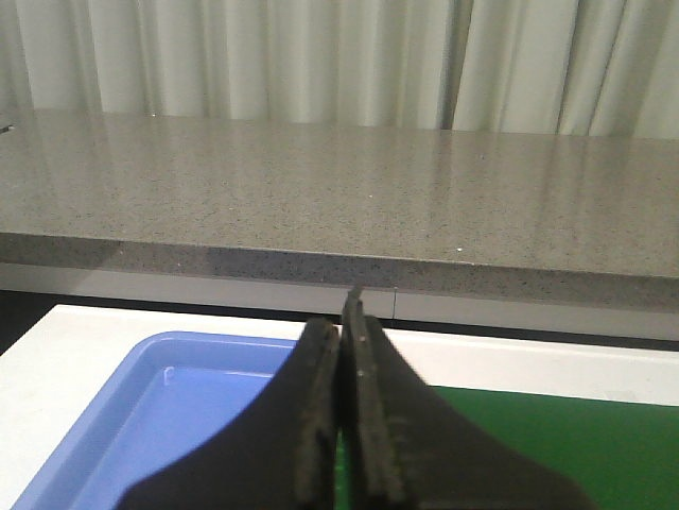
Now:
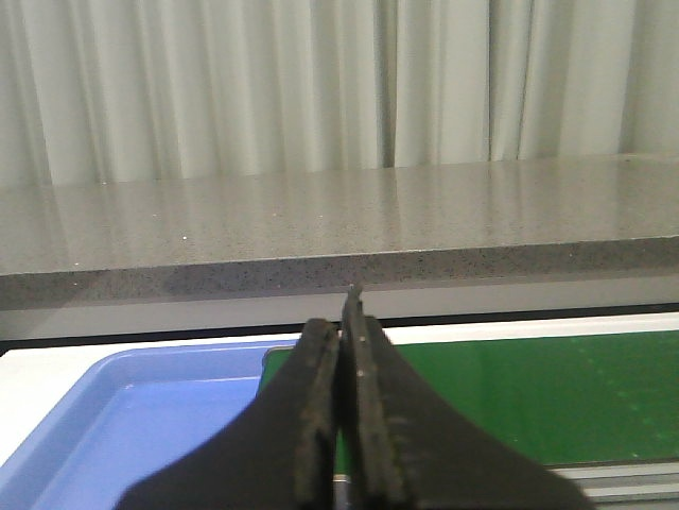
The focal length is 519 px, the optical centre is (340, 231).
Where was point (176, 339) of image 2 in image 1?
[216, 314]
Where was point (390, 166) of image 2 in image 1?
[448, 128]
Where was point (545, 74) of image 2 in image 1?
[636, 45]
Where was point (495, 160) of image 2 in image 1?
[564, 135]
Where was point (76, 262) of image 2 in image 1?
[124, 229]
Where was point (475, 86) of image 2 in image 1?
[555, 50]
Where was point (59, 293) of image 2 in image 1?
[106, 259]
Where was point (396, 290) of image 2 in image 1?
[441, 298]
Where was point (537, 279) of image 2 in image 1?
[594, 307]
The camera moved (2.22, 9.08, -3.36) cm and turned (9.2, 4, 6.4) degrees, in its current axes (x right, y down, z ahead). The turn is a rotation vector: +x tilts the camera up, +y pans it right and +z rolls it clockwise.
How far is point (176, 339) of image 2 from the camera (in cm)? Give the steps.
Match in image 1: (216, 314)
Lens distortion: small
With the camera's turn undone = (216, 314) rotated by (-9.2, -4, -6.4) degrees = (186, 421)
Parallax in y = 421 - 339 = 82 px
Pixels from centre = 421 - 231 = 190 px
Depth = (focal length * move down - pixels from centre * move ahead) / parallax = (519 * 9.08 - 190 * (-3.36)) / 82 = (4712.52 - (-638.4)) / 82 = 5350.92 / 82 = 65.3 cm
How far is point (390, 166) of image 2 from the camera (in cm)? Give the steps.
Match in image 1: (448, 128)
Lens distortion: small
With the camera's turn undone = (448, 128) rotated by (-9.2, -4, -6.4) degrees = (402, 204)
Parallax in y = 204 - 166 = 38 px
Pixels from centre = 204 - 231 = -27 px
Depth = (focal length * move down - pixels from centre * move ahead) / parallax = (519 * 9.08 - (-27) * (-3.36)) / 38 = (4712.52 - 90.72) / 38 = 4621.8 / 38 = 121.6 cm
